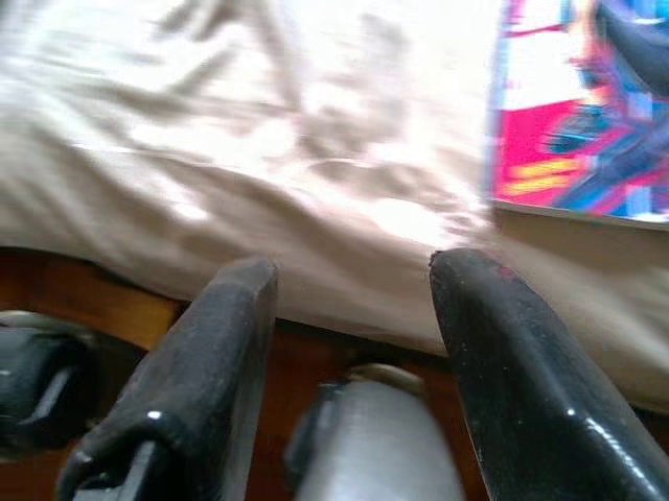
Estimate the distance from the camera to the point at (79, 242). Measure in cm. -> 31.2 centimeters.
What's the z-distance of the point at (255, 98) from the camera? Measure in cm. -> 26.5 centimeters.
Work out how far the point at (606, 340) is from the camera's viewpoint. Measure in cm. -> 24.9 centimeters.
